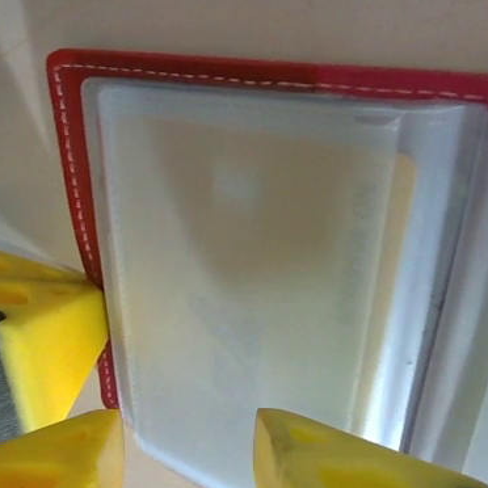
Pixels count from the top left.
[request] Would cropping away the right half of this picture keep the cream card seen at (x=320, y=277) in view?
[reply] no
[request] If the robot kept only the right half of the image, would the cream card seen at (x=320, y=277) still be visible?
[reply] yes
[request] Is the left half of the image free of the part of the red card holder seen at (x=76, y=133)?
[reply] no
